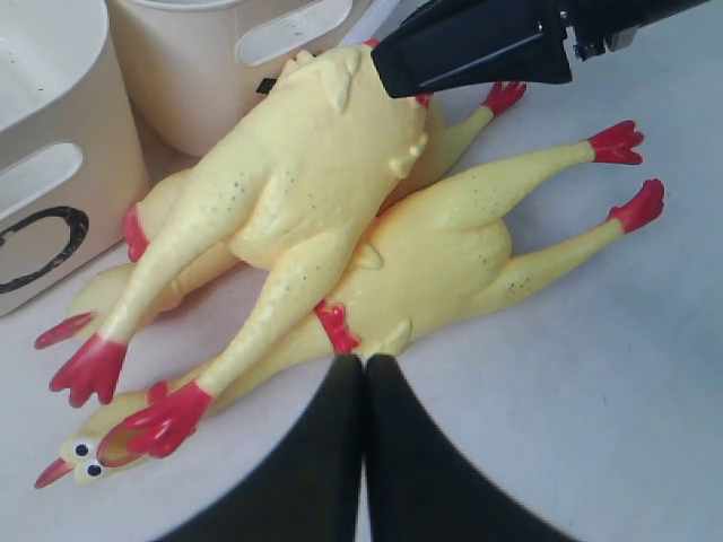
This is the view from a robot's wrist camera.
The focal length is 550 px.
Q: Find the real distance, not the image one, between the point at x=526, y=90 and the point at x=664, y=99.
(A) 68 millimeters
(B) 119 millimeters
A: B
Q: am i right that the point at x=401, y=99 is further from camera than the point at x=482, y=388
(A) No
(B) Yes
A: A
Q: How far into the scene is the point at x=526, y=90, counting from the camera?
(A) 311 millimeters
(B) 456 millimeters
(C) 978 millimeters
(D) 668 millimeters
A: B
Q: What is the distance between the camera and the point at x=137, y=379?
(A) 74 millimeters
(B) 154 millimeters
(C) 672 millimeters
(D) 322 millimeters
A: D
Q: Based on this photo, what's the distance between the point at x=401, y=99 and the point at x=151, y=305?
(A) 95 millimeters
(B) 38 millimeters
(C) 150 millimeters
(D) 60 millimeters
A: C
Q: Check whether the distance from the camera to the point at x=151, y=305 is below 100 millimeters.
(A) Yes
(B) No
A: B
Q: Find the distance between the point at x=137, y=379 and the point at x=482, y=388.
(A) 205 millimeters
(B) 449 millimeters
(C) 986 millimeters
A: A
